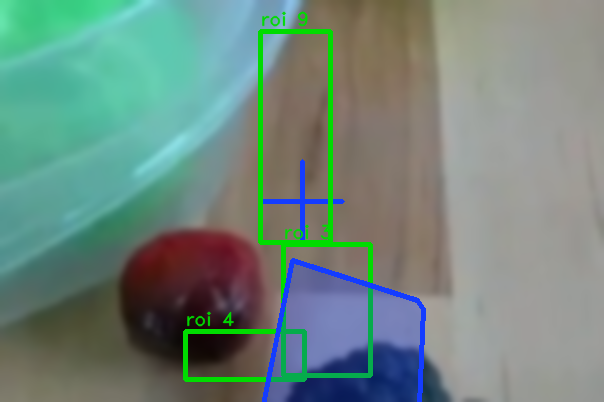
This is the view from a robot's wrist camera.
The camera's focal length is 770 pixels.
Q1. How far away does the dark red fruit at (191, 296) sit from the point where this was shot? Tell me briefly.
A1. It's 11.4 cm away.

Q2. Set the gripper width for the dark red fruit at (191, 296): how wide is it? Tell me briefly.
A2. 2.2 cm

